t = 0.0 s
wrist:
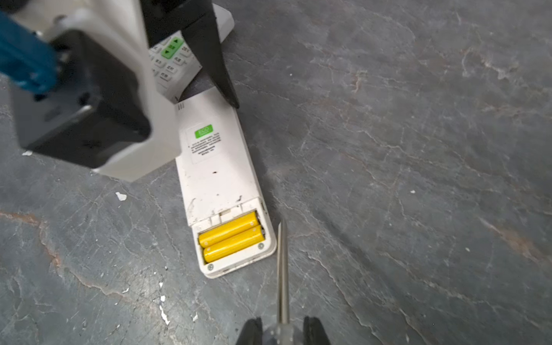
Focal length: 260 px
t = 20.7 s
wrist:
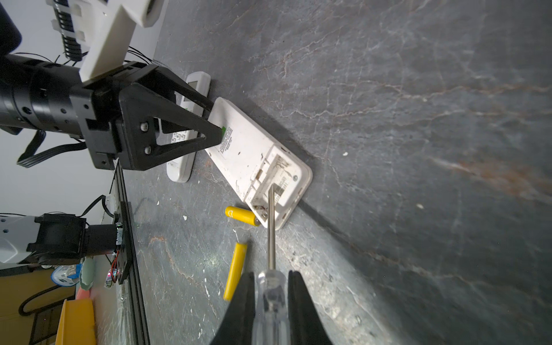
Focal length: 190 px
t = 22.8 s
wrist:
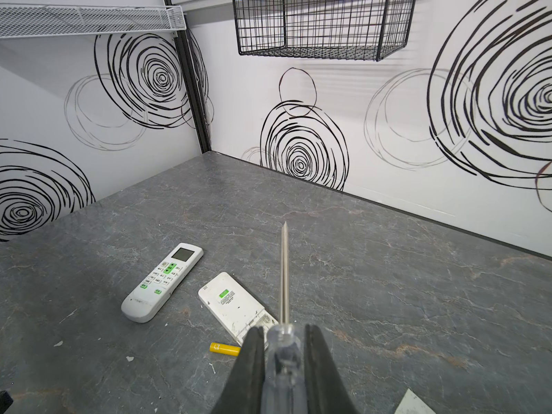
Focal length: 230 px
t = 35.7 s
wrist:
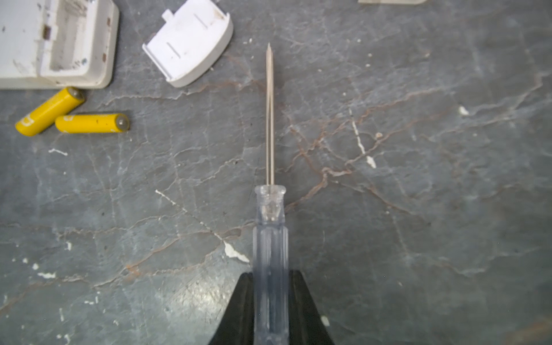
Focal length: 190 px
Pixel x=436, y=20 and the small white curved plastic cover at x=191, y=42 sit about thirteen centimetres from each other.
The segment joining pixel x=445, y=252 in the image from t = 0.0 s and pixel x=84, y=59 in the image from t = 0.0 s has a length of twenty-one centimetres.
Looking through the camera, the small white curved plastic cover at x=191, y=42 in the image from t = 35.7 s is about twelve centimetres away.
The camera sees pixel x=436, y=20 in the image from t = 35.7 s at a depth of ten centimetres.
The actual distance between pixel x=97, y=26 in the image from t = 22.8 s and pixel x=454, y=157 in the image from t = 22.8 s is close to eighty-seven centimetres.
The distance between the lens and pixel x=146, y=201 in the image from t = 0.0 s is twenty-one centimetres.
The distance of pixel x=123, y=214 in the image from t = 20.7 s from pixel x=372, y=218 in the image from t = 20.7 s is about fifty-seven centimetres.
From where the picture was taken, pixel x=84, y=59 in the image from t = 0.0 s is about eight centimetres away.
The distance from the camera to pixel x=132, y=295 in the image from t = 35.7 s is eleven centimetres.
